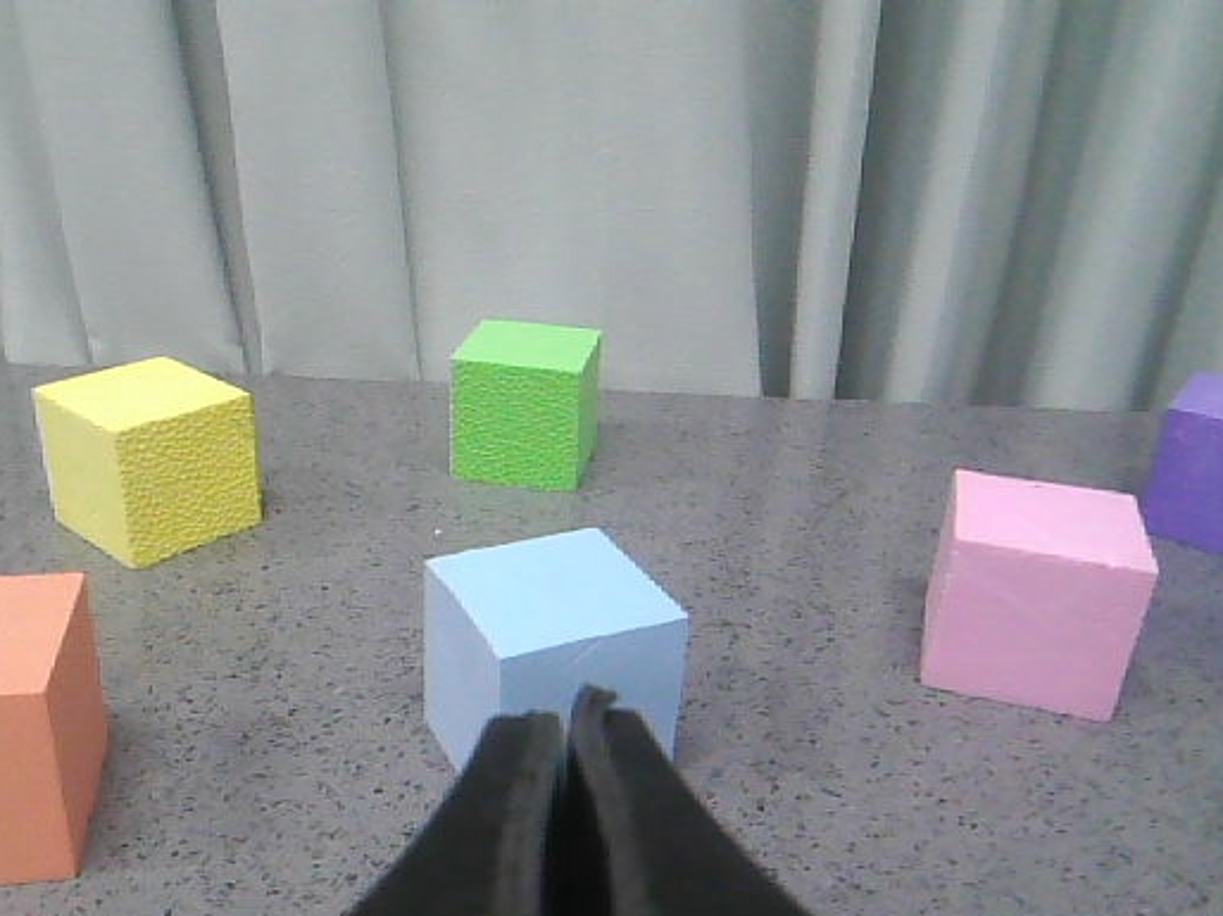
**Question:** If the robot pushed the yellow cube near (148,441) sideways toward the pale blue block near (546,617), would it push to the right or left, as seen by the camera?
**Answer:** right

**Question:** If the pale blue block near (546,617) tows the yellow cube near (148,441) behind it, which way is the pair heading in the image, right or left?
**Answer:** right

